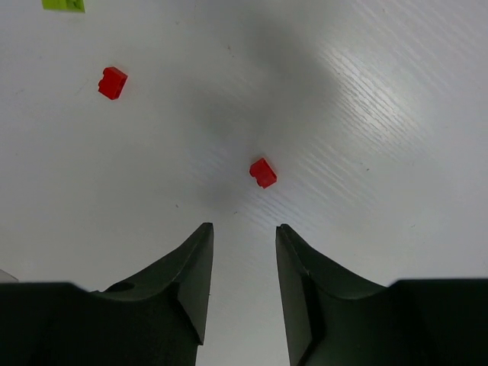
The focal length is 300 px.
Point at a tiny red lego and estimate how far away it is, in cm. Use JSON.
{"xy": [260, 171], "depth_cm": 18.7}
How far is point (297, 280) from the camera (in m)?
0.087
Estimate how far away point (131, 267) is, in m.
0.239
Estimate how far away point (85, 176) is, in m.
0.208
